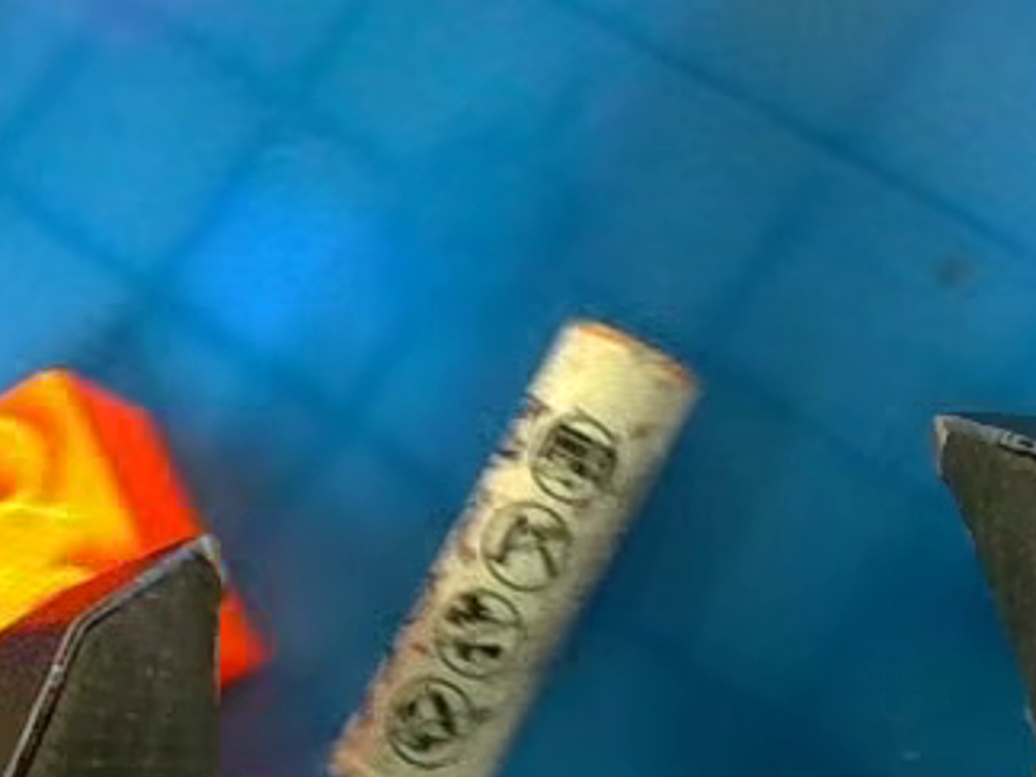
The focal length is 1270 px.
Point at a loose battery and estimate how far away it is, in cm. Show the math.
Pixel: (516, 573)
Edge pixels: (447, 543), (576, 613)
Apparent size = √((576 - 447)² + (613 - 543)²) = 147 px
Actual size ≈ 1.4 cm
Depth = focal length · actual size / apparent size = 1270 · 1.4 / 147 = 12.1 cm
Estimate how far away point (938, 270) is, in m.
0.120
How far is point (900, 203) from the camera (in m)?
0.123
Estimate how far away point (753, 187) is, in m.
0.125
